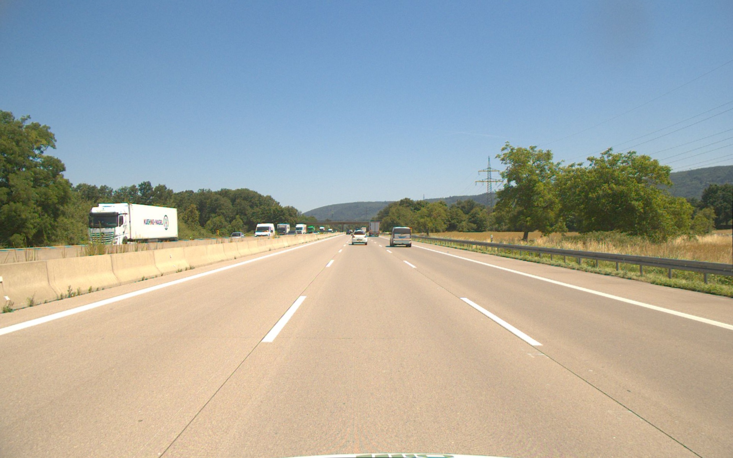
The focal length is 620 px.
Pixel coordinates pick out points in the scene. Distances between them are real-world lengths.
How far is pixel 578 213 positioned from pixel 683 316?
44.8m

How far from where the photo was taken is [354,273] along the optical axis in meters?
21.8

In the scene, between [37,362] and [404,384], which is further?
[37,362]

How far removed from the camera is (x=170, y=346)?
8.09 meters

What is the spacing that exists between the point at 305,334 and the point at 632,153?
52572 mm

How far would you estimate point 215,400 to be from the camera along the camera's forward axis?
5.61m

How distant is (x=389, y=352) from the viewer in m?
7.86

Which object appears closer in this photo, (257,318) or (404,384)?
(404,384)

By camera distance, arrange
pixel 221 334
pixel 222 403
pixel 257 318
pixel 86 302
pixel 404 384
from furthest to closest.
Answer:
pixel 86 302 → pixel 257 318 → pixel 221 334 → pixel 404 384 → pixel 222 403

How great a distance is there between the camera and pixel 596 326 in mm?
10052

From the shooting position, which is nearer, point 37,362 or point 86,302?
point 37,362

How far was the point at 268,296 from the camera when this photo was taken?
14280mm

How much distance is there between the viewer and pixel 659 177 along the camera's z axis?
53.5 meters

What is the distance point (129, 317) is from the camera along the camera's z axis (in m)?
10.7

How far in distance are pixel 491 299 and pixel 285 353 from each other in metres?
7.46

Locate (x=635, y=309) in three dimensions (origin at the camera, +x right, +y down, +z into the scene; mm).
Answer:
(5256, 1608, 12314)

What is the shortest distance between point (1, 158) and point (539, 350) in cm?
5805

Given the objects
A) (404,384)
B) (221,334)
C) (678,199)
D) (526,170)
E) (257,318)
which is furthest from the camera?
(526,170)

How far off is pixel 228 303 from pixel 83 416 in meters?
7.80

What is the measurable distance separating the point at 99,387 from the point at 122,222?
161 ft

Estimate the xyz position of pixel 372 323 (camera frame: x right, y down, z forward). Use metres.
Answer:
(-0.01, 1.56, 10.34)

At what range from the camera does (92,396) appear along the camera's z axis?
556 centimetres

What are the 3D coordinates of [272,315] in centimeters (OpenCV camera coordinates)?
(-180, 154, 1106)
